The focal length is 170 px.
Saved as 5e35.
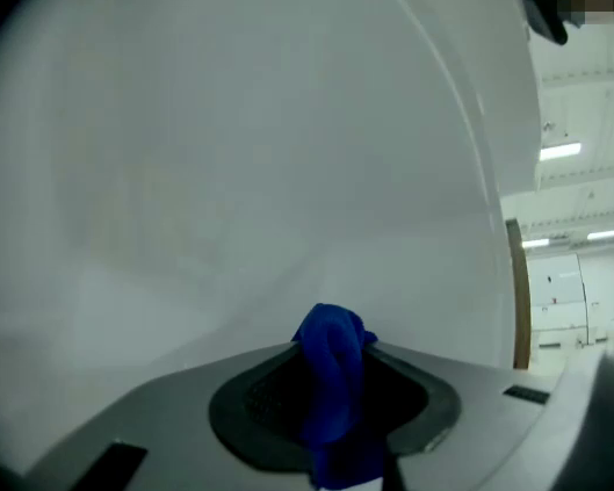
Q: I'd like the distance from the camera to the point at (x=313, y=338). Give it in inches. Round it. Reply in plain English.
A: Measured from the camera, the point at (x=313, y=338) is 3 inches away.
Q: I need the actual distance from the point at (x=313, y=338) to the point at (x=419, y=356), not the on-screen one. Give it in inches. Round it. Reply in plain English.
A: The distance of the point at (x=313, y=338) from the point at (x=419, y=356) is about 2 inches.
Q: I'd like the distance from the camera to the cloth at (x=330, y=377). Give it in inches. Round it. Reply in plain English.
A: From the viewpoint of this photo, the cloth at (x=330, y=377) is 3 inches away.
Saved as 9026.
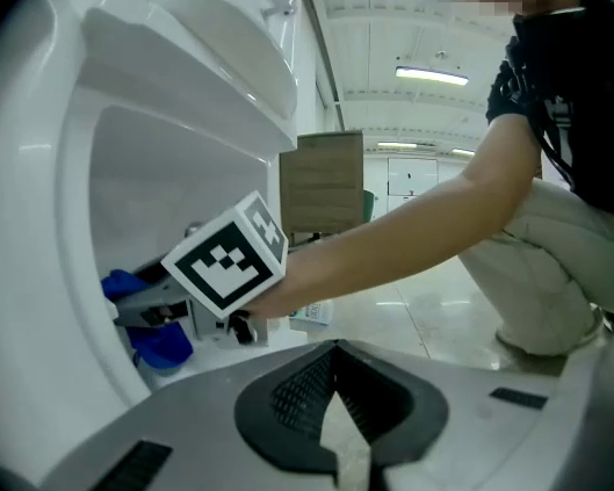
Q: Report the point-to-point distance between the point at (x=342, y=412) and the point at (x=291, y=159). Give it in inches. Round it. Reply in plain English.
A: The vector from the point at (x=342, y=412) to the point at (x=291, y=159) has a length of 44 inches.
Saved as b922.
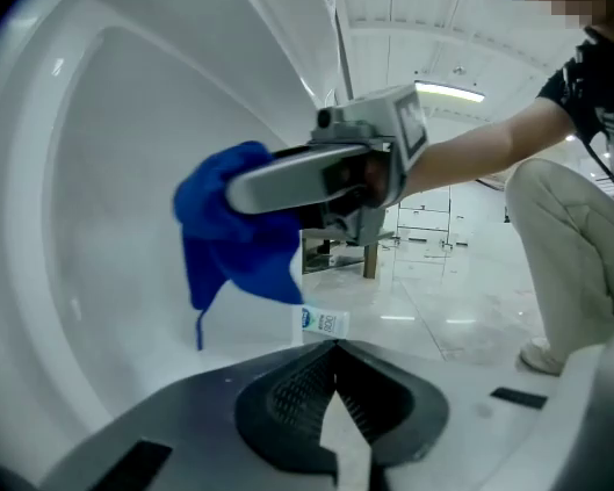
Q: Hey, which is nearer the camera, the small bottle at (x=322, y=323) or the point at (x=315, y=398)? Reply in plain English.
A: Of the two, the small bottle at (x=322, y=323) and the point at (x=315, y=398), the one nearest the camera is the point at (x=315, y=398).
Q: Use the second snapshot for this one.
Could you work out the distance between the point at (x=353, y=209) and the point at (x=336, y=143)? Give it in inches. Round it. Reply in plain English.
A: The distance from the point at (x=353, y=209) to the point at (x=336, y=143) is 15 inches.
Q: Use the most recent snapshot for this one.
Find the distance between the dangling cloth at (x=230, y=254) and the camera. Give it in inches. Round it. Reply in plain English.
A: From the lens, the dangling cloth at (x=230, y=254) is about 4 inches away.
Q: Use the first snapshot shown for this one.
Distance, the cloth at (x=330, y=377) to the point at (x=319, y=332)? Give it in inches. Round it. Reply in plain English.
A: Straight-line distance, the cloth at (x=330, y=377) to the point at (x=319, y=332): 1 inch.
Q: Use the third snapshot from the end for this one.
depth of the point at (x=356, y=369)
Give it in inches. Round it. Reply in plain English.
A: The distance between the camera and the point at (x=356, y=369) comes out to 3 inches.
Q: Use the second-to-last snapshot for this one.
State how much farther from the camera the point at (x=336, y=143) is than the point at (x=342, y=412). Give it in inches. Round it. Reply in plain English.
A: The difference in camera distance, the point at (x=336, y=143) minus the point at (x=342, y=412), is 28 inches.
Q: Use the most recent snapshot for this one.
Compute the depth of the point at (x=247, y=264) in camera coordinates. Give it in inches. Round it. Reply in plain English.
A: The distance between the camera and the point at (x=247, y=264) comes out to 5 inches.
